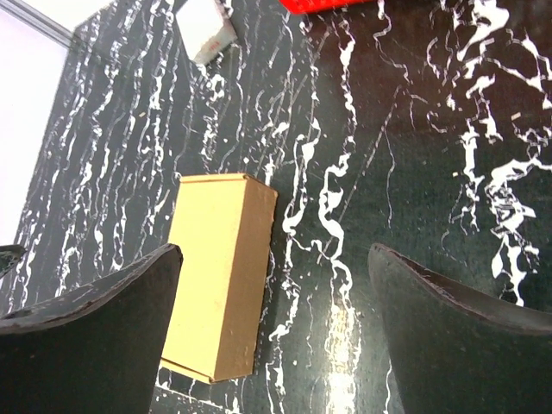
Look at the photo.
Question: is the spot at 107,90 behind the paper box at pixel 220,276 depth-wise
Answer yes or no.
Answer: Yes

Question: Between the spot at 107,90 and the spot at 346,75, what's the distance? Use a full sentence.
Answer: The actual distance between the spot at 107,90 and the spot at 346,75 is close to 0.495 meters.

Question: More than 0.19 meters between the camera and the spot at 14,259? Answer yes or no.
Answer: Yes

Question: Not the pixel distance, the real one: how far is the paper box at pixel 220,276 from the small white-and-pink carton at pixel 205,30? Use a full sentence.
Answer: The distance of the paper box at pixel 220,276 from the small white-and-pink carton at pixel 205,30 is about 0.340 meters.

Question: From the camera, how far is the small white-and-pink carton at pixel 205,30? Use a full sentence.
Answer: In camera coordinates, the small white-and-pink carton at pixel 205,30 has a depth of 0.450 meters.

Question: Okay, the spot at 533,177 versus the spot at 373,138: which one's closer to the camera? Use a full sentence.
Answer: Between the spot at 533,177 and the spot at 373,138, the one more in the foreground is the spot at 533,177.

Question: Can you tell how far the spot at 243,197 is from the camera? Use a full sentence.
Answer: In this image, the depth of the spot at 243,197 is roughly 0.304 meters.

